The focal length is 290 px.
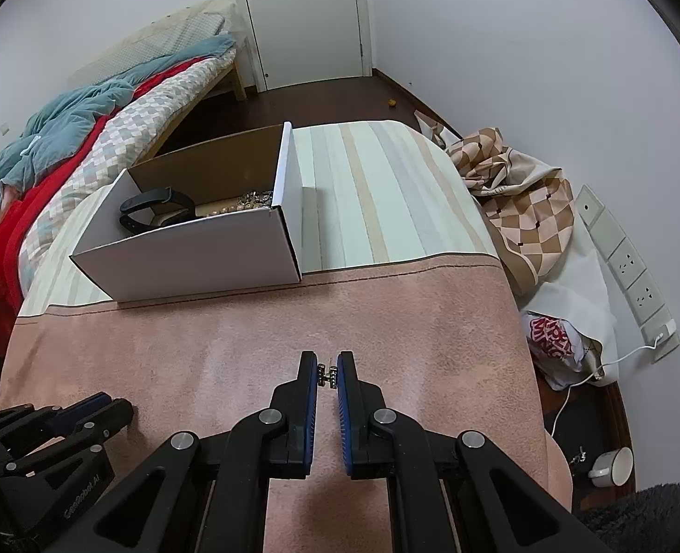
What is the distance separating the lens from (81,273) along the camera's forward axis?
22.7cm

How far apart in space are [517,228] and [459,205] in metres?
0.418

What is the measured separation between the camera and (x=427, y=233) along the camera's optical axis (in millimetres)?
219

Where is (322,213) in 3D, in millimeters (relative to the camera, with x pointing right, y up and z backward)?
(-15, 54, -241)

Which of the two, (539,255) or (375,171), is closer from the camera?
(375,171)

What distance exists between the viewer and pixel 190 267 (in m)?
0.173

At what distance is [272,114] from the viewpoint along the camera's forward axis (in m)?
1.509

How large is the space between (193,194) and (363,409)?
0.867 ft

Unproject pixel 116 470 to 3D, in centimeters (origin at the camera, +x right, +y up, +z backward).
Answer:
(-15.2, -13.2, -11.6)

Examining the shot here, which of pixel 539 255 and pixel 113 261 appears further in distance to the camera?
pixel 539 255

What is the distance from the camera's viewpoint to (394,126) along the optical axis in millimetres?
331

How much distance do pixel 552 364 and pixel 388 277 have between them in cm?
51.0

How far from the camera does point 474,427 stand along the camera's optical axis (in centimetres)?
13.3

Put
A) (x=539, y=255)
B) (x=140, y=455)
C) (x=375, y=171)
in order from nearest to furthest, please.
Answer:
1. (x=140, y=455)
2. (x=375, y=171)
3. (x=539, y=255)

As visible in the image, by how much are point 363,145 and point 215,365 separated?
273 millimetres

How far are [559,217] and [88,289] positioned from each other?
80.5 cm

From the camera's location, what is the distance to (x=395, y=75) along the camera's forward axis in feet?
5.063

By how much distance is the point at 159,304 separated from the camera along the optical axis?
197mm

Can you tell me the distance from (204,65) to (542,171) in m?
1.440

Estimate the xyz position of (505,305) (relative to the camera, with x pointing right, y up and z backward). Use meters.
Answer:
(0.118, -0.019, -0.179)

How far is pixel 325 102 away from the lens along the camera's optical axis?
1.548 meters

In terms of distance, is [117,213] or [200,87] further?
[200,87]

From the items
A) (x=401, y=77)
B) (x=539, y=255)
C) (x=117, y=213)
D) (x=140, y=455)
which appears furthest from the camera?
(x=401, y=77)
